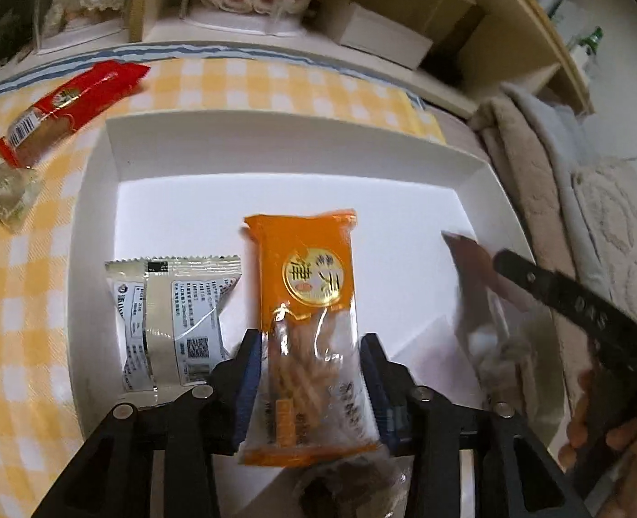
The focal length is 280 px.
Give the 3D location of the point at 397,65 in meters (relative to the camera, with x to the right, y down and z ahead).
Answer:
(0.103, -0.245, 0.292)

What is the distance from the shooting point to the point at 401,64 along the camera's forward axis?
0.29 meters

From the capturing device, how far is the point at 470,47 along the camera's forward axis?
0.41 m

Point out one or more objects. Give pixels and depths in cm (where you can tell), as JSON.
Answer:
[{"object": "silver-white sachet", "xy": [173, 317]}, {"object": "yellow checked cloth", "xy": [2, 313]}, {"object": "clear-wrapped sweet", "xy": [6, 195]}, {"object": "red packet", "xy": [70, 108]}, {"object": "white box", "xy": [265, 148], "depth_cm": 14.1}, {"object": "orange snack packet", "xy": [310, 294]}]

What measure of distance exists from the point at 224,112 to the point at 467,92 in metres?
0.46

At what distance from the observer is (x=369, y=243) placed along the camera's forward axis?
0.16 meters

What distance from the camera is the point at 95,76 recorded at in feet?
0.35

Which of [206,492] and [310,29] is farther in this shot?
[310,29]

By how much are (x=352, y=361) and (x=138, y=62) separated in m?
0.22

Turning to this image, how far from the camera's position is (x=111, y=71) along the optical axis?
113mm

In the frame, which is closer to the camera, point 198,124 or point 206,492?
point 206,492

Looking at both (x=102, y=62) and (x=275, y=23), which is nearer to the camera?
(x=102, y=62)

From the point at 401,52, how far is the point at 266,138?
0.28m

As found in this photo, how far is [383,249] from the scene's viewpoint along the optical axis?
0.16 m

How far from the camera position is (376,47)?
0.27 metres

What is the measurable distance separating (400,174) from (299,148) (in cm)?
7.8

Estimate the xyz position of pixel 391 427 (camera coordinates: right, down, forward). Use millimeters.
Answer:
(20, 46, 66)

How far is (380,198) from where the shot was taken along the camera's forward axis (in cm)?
17.9
